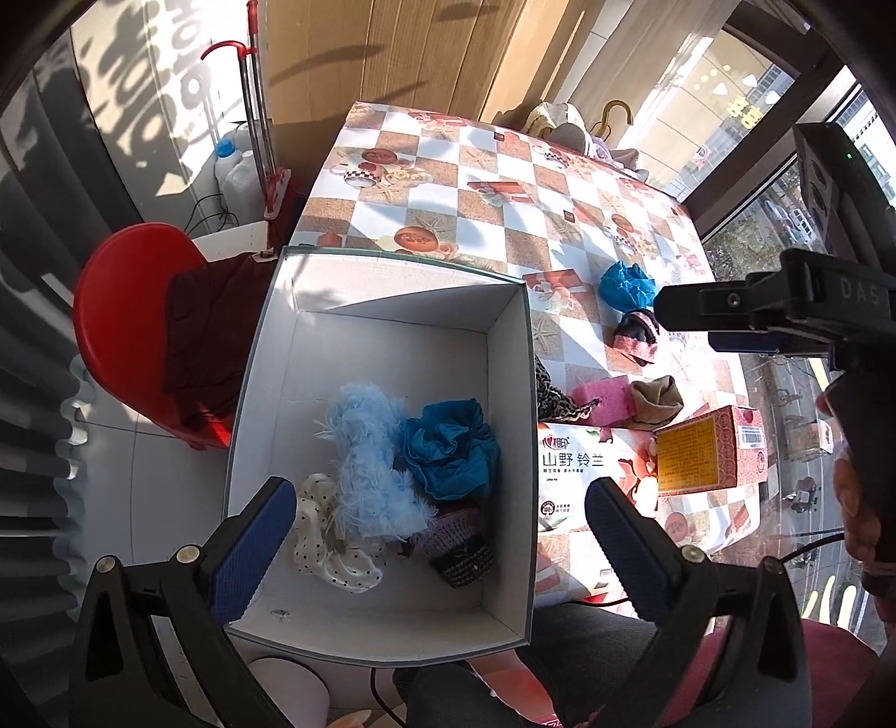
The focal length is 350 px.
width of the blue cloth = 3.2 inches
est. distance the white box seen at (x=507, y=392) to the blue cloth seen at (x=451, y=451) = 2.9 inches
